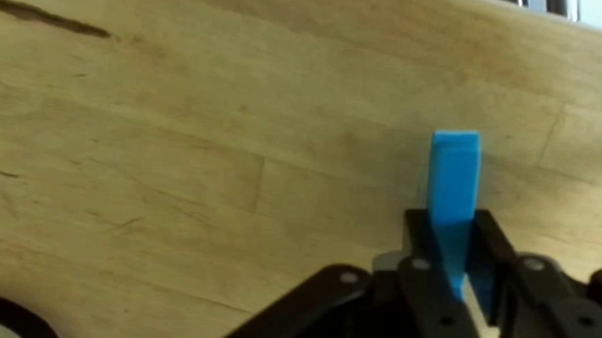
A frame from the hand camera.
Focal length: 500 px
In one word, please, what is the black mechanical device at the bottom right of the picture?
Gripper

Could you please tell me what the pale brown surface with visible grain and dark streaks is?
It is a wooden surface, such as a tabletop.

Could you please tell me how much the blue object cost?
Sorry, the photo can't show that.

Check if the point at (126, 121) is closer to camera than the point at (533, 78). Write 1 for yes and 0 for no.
0

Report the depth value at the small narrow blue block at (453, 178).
approximately 147 mm

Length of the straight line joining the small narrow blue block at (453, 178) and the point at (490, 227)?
approximately 19 mm

